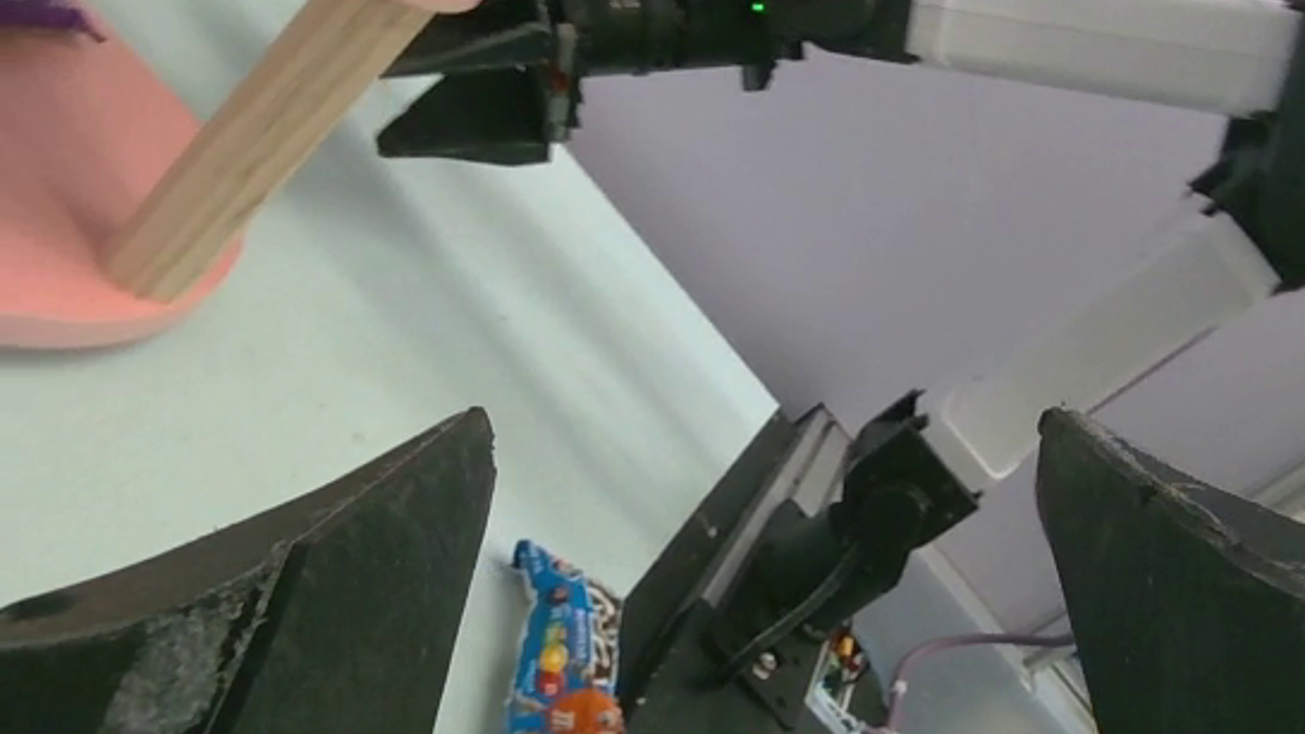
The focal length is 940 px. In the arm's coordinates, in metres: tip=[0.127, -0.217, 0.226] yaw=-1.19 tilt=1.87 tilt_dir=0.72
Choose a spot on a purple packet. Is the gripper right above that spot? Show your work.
Purple packet: at (34, 1)
Spot straight below the gripper: below the picture
Error right in the picture ~ -0.223 m
Error up in the picture ~ 0.243 m
Picture right, in the arm's axes = (cos(yaw), sin(yaw)) = (cos(-1.19), sin(-1.19)) = (0.372, -0.928)
Picture up, in the arm's axes = (-sin(yaw), cos(yaw)) = (0.928, 0.372)
Move = error right * picture right + error up * picture up = -0.223 * (0.372, -0.928) + 0.243 * (0.928, 0.372) = (0.143, 0.297) m
Goal = tip + move = (0.127, -0.217) + (0.143, 0.297) = (0.270, 0.080) m
Distance to move = sqrt(0.143**2 + 0.297**2) = 0.330 m
Lined up (within 0.02 m)? 0.330 >= 0.02, so no
